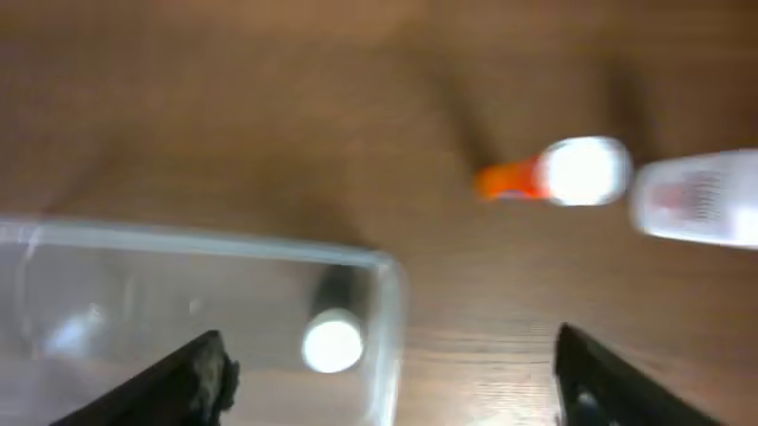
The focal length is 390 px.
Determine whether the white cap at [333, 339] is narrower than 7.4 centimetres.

Yes.

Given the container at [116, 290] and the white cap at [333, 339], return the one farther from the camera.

When the container at [116, 290] and the white cap at [333, 339] are compared by camera distance, the farther is the container.

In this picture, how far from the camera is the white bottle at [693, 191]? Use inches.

The distance from the camera to the white bottle at [693, 191] is 10.7 inches.

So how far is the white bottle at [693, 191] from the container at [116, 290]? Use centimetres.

In the real scene, the white bottle at [693, 191] and the container at [116, 290] are separated by 45.5 centimetres, point to point.

